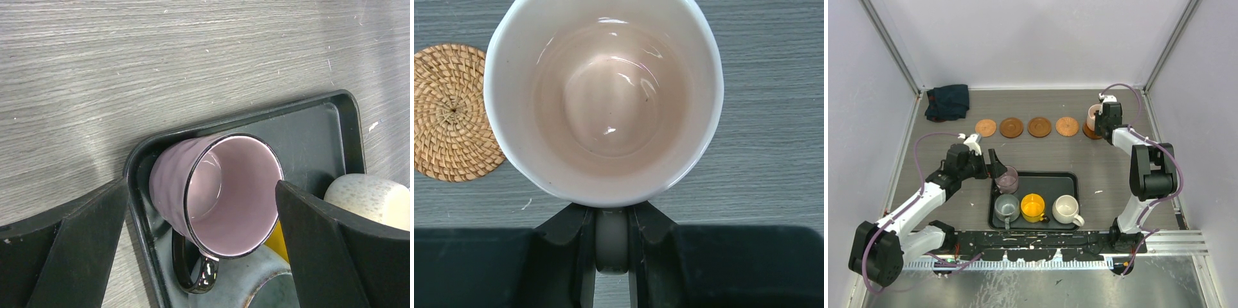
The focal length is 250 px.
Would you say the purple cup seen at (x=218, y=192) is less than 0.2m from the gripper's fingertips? yes
